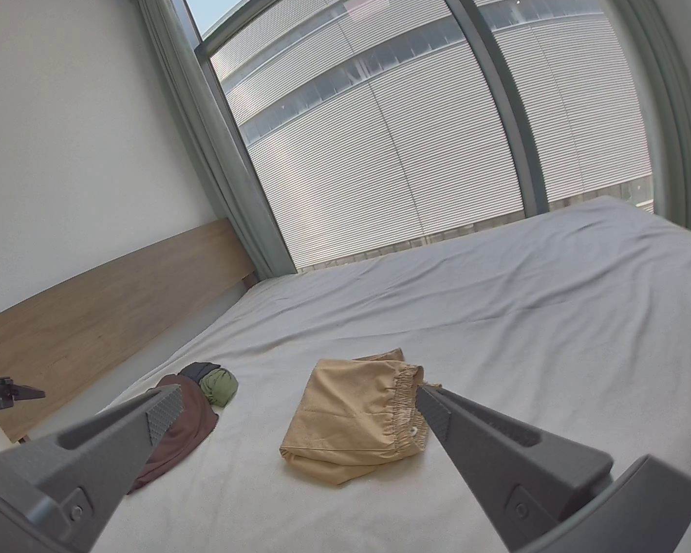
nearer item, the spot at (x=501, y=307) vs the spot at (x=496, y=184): the spot at (x=501, y=307)
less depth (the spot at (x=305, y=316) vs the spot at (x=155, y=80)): the spot at (x=305, y=316)
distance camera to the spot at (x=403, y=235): 136.8 centimeters
